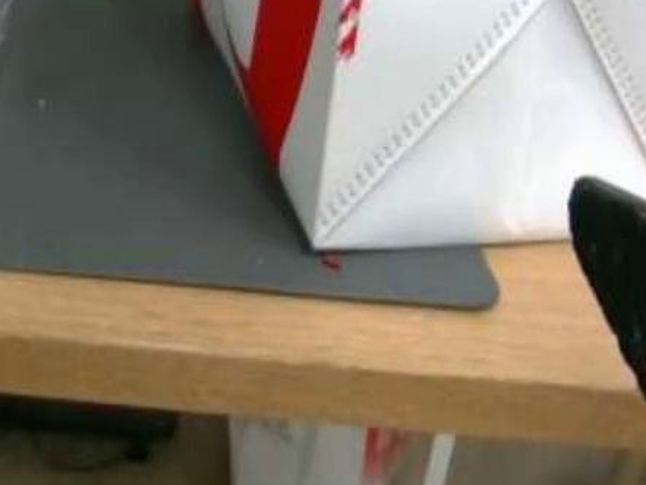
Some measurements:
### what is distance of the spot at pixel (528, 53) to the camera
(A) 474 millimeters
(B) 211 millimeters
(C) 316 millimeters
C

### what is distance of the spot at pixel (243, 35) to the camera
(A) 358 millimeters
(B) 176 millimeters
A

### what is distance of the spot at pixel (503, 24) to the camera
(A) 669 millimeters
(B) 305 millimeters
B

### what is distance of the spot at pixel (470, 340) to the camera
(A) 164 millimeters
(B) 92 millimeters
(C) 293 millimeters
C

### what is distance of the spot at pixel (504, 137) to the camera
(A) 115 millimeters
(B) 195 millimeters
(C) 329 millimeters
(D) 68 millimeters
C

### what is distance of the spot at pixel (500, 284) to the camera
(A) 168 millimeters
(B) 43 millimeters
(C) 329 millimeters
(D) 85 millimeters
C

